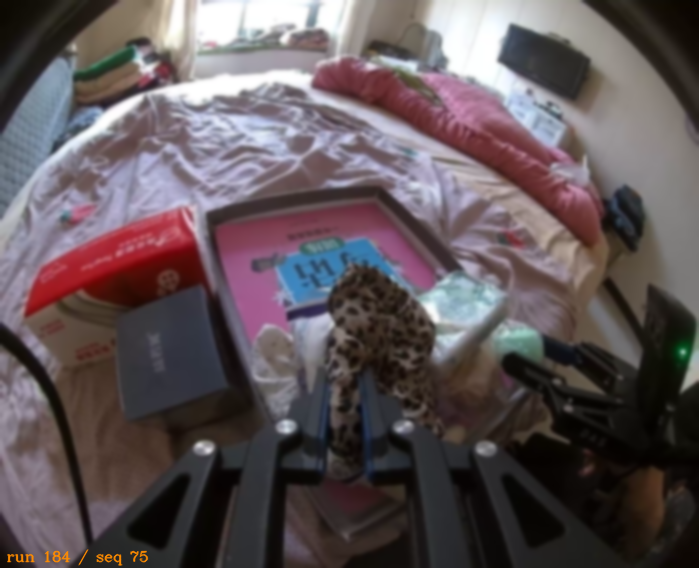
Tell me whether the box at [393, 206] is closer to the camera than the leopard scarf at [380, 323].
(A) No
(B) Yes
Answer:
A
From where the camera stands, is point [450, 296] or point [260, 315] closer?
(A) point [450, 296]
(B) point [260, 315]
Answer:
A
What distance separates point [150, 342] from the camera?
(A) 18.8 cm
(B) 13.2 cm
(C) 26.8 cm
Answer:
B
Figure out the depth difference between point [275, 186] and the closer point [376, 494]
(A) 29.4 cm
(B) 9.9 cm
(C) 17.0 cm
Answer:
C
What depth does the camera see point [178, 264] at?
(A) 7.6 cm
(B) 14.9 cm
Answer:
B
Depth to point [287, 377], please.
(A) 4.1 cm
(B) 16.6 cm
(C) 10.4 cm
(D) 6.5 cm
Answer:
B
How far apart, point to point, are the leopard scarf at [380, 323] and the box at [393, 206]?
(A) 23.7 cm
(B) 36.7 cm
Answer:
A
